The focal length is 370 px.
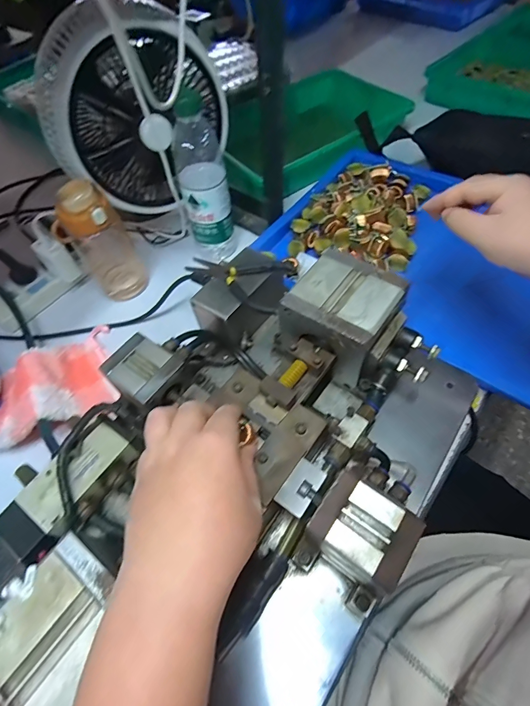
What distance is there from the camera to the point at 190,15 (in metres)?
0.90

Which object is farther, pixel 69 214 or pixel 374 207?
pixel 374 207

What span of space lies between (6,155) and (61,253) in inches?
19.37

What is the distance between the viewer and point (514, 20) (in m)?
0.85

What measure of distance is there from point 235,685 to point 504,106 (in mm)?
963

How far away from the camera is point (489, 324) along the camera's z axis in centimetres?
47.8

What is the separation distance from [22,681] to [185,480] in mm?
149

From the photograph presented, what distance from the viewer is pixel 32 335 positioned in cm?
51.5

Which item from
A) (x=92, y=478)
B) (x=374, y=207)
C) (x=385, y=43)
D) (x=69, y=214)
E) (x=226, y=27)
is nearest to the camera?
(x=92, y=478)

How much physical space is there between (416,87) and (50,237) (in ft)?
3.46

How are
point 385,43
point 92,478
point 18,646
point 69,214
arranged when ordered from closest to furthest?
point 18,646
point 92,478
point 69,214
point 385,43

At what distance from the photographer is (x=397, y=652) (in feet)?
0.85

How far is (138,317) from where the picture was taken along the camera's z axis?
53.0 centimetres

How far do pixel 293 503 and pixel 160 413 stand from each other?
123 mm

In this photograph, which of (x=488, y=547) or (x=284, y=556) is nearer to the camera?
(x=284, y=556)

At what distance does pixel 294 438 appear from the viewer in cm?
31.2

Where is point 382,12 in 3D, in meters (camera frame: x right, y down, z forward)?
(0.341, -0.987, 1.067)

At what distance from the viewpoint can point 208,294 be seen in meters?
0.40

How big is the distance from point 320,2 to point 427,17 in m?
0.32

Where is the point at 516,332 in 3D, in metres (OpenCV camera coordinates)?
(0.308, -0.025, 0.451)

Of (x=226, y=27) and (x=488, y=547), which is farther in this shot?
(x=226, y=27)

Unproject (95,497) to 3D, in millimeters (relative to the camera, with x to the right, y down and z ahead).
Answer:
(-156, 133, 339)

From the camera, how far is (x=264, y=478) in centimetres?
29.7
